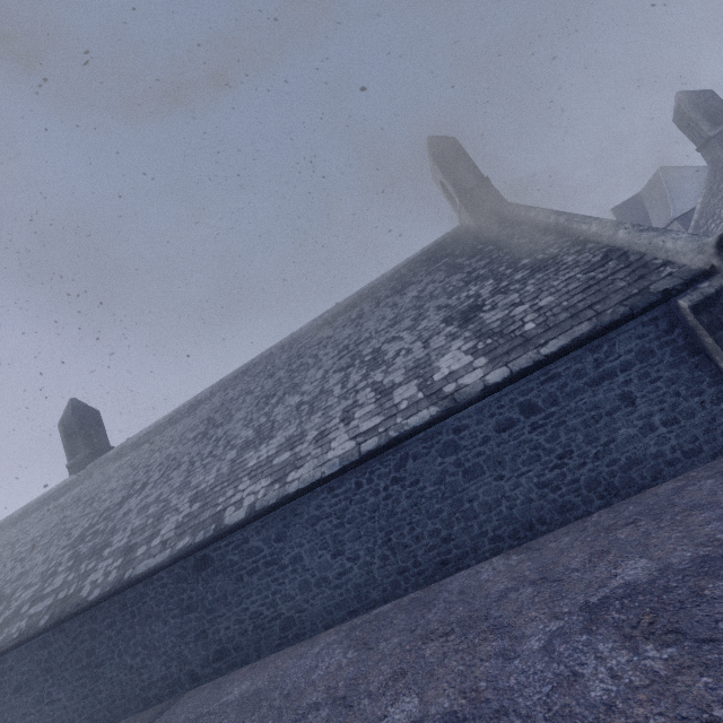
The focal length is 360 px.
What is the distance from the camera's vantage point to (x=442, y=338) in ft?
30.7

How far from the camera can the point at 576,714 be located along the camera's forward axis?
10.3ft

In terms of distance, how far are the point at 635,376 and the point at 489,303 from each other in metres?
3.65

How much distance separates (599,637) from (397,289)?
10.9m

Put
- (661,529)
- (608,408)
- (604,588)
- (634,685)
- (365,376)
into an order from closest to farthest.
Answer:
(634,685)
(604,588)
(661,529)
(608,408)
(365,376)

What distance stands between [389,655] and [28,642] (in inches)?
441

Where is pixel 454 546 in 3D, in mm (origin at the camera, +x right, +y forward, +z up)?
(1862, 7223, -3690)

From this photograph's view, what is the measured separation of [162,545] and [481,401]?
29.2 ft

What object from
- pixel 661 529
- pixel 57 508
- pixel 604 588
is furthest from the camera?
pixel 57 508

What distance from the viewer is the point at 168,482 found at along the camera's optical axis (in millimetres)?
11883

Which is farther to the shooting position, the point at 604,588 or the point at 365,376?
the point at 365,376

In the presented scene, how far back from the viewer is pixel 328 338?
1349 cm

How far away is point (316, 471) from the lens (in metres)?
8.20

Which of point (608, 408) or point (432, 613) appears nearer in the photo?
point (432, 613)

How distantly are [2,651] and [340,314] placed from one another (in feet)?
46.8

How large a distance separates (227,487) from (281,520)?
2304 mm

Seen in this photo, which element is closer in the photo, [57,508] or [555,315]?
[555,315]

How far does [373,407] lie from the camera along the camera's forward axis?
29.0 ft

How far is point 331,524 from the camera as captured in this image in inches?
314

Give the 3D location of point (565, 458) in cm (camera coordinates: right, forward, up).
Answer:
(386, 685, -183)

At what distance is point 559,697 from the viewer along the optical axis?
132 inches

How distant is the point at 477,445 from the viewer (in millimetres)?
7324

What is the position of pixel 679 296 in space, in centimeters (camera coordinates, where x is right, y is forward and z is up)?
(570, 648, 117)
